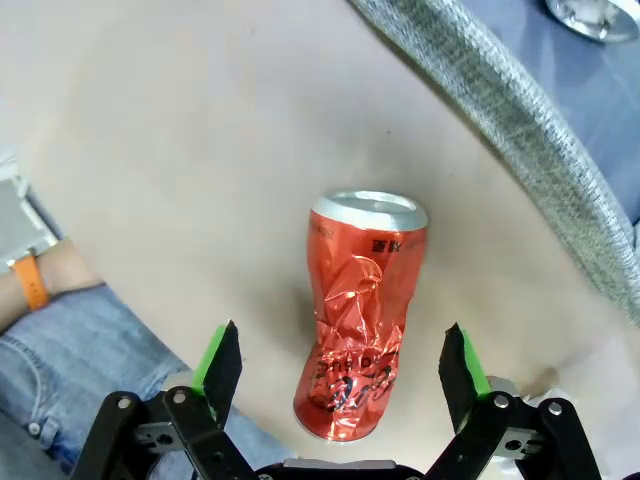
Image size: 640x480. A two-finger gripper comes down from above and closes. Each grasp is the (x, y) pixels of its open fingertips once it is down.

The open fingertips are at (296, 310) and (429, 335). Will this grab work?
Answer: Yes

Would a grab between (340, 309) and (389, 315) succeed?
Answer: No

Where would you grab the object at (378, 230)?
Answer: [[302, 308], [426, 329]]

